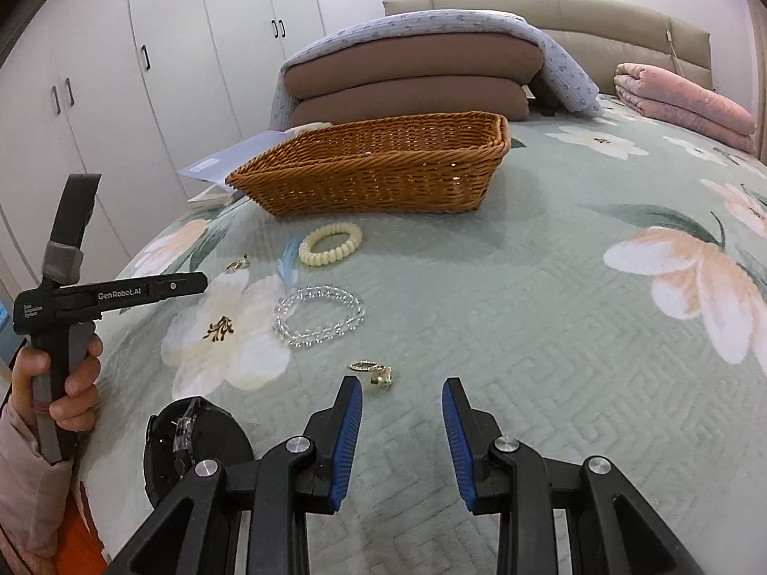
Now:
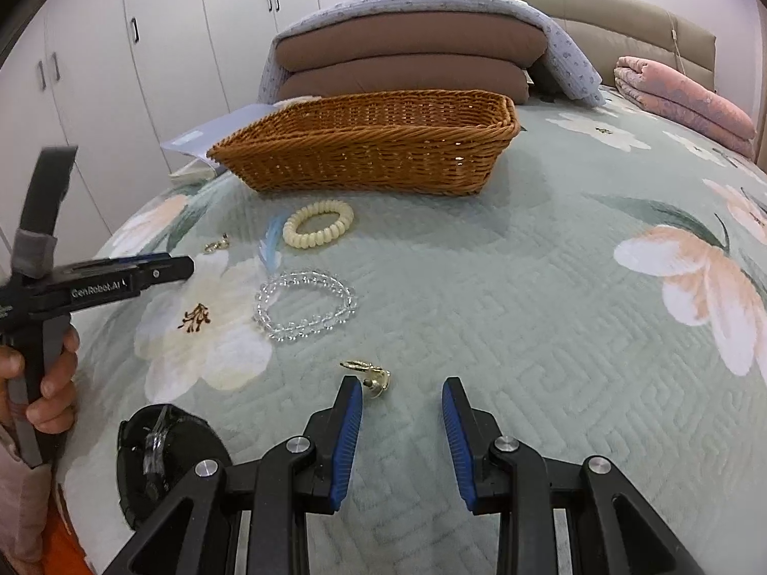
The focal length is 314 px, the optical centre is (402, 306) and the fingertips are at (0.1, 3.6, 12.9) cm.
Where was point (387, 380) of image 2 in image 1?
[391, 375]
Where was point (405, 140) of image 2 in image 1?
[405, 164]
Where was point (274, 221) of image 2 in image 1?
[290, 242]
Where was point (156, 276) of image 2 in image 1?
[173, 287]
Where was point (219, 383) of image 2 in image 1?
[242, 384]
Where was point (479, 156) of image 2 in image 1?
[473, 175]
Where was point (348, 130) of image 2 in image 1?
[355, 158]
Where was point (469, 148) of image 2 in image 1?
[463, 168]
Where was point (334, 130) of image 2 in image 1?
[342, 158]
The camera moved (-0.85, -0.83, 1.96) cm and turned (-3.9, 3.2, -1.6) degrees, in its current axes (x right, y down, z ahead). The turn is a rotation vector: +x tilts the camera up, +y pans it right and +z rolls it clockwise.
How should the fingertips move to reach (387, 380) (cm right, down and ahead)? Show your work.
In image 1: (391, 375)
Lens distortion: small
Without the rotation = (391, 375) rotated by (3.9, -3.2, 1.6) degrees = (372, 353)
Disparity in y = 353 − 380 = -27 px
Pixels from centre = 353 − 306 = 47 px
Depth = (focal length × move down − pixels from centre × move ahead) ÷ disparity = (314 × (-0.83) − 47 × 1.96) ÷ (-27) = (-260.62 − 92.12) ÷ (-27) = -352.74 ÷ (-27) = 13.1 cm
Right of the camera = (x − centre x) × depth ÷ focal length = (387 − 402) × 13.1 ÷ 314 = -0.6 cm
Down from the camera = (y − centre y) × depth ÷ focal length = (380 − 306) × 13.1 ÷ 314 = 3.1 cm
Offset = (right, down, depth) − fingertips = (-0.6, 3.1, 13.1) − (0.1, 3.6, 12.9) = (-0.7, -0.5, 0.2) cm
Would the fingertips close on that exact spot? yes
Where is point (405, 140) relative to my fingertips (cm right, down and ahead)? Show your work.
In image 1: (405, 164)
Lens distortion: large, but it has little effect on this depth
Without the rotation = (405, 164) rotated by (3.9, -3.2, 1.6) degrees = (392, 137)
Disparity in x = 392 − 405 = -13 px
Pixels from centre = 392 − 402 = -10 px
Depth = (focal length × move right − pixels from centre × move ahead) ÷ disparity = (314 × (-0.85) − (-10) × 1.96) ÷ (-13) = (-266.9 − (-19.6)) ÷ (-13) = -247.3 ÷ (-13) = 19.0 cm
Right of the camera ≈ 0.2 cm
Down from the camera ≈ -11.2 cm
Offset = (right, down, depth) − fingertips = (0.2, -11.2, 19.0) − (0.1, 3.6, 12.9) = (0.1, -14.8, 6.1) cm
Would the fingertips close on that exact spot? no
